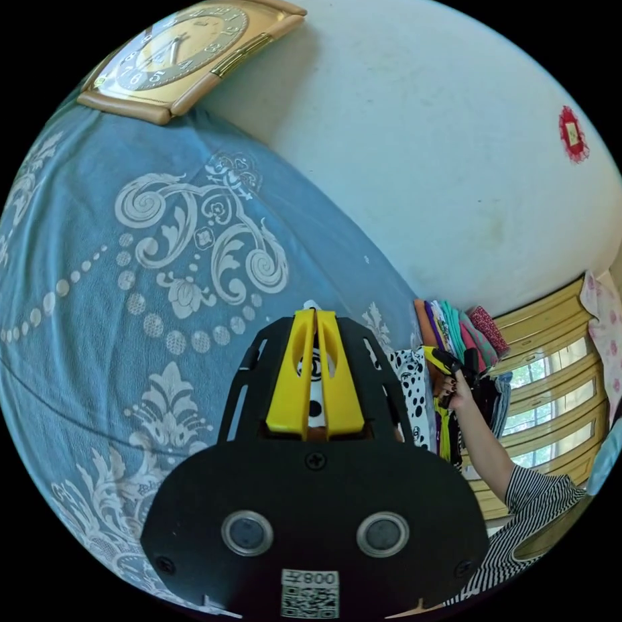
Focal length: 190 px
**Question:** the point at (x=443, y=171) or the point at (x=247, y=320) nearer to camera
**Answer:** the point at (x=247, y=320)

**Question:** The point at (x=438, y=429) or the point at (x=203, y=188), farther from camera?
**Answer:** the point at (x=438, y=429)

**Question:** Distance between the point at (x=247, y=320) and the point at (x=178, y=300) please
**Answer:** approximately 8 centimeters

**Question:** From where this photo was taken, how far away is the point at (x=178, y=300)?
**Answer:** approximately 17 centimeters

